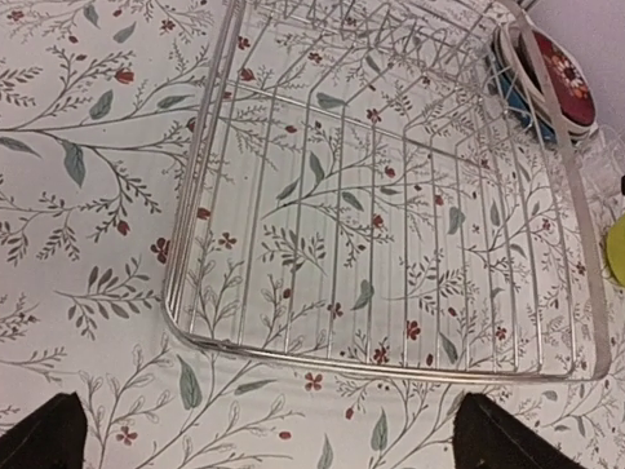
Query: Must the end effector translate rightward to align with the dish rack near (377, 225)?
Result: Yep.
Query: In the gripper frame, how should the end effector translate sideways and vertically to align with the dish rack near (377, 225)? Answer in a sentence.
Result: You'd move 8.8 cm right and 8.3 cm down.
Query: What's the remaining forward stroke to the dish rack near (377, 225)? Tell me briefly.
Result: 25.0 cm in the pointing direction.
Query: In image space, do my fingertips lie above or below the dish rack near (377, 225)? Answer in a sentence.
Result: In the image, the fingertips are below the dish rack near (377, 225).
